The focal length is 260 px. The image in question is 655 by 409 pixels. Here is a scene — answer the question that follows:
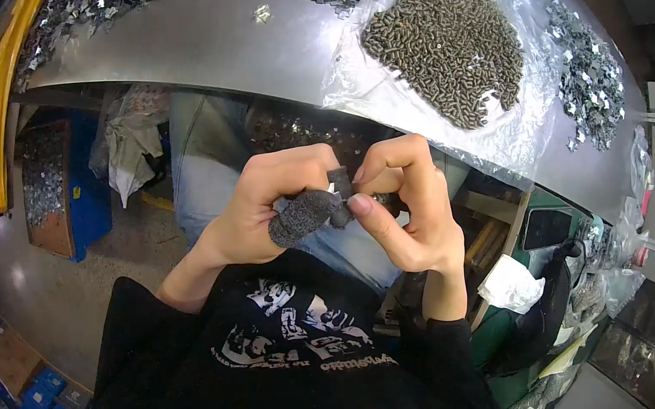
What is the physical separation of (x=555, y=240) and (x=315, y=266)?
465 mm

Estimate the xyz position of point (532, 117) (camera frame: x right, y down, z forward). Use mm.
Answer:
(310, -137, 297)

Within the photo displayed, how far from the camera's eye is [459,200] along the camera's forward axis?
568 mm

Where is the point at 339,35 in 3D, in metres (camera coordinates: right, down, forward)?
(0.010, -0.194, 0.257)

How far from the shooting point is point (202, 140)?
0.409 meters

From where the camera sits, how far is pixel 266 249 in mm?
189

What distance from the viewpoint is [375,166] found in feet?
0.505

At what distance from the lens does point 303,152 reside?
0.172 m

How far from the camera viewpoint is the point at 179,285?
0.265 meters

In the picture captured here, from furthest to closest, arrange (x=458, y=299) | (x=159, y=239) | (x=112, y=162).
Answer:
(x=159, y=239)
(x=112, y=162)
(x=458, y=299)

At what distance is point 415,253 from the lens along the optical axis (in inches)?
7.20

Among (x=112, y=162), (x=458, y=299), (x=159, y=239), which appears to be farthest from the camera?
(x=159, y=239)

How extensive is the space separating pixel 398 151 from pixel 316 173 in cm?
5.1

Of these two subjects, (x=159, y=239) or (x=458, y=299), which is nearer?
(x=458, y=299)

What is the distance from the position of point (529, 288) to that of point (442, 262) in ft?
0.944

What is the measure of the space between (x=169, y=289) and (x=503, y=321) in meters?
0.568

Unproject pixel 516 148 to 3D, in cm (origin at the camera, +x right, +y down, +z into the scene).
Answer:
(27.6, -8.5, 30.7)

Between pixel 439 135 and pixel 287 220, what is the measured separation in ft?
0.733

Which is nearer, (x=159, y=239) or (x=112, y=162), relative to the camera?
(x=112, y=162)

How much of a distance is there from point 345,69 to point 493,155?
22.7 cm

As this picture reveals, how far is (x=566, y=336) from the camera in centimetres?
39.7

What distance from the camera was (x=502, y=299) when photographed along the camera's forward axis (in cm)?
36.3
